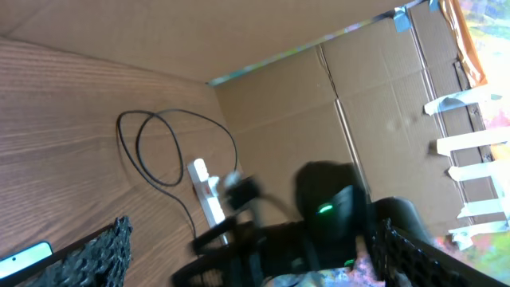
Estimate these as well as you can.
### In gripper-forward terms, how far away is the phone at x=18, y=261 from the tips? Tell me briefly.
The axial distance from the jaws to the phone at x=18, y=261 is 4.9 in.

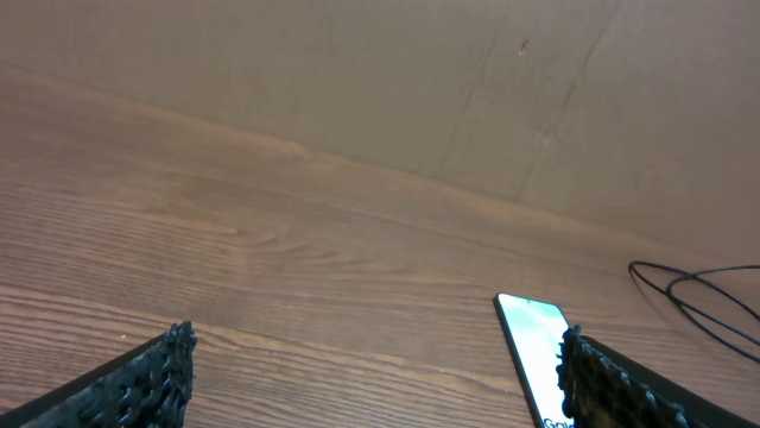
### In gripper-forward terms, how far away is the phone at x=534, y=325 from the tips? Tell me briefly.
The axial distance from the jaws to the phone at x=534, y=325 is 8.8 in.

